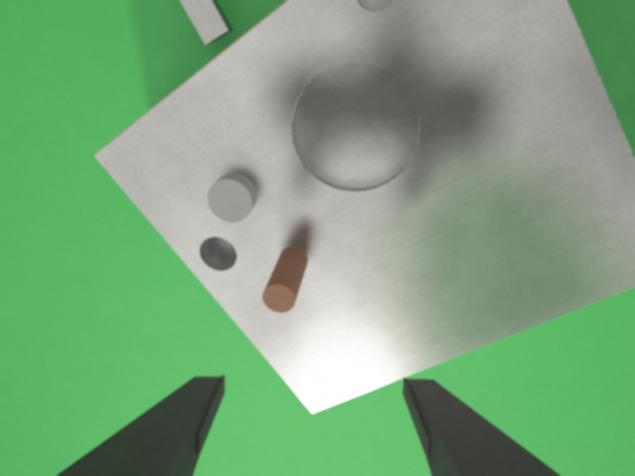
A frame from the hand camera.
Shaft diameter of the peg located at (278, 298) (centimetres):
1.3
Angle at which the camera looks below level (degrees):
63
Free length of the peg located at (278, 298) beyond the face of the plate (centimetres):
3.1
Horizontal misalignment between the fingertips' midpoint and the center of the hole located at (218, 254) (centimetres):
5.5
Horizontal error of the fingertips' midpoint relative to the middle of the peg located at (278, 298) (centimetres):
2.0
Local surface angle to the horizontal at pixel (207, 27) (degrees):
0
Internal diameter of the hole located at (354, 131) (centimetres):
4.8
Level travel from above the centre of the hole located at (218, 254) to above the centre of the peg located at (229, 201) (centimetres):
3.1
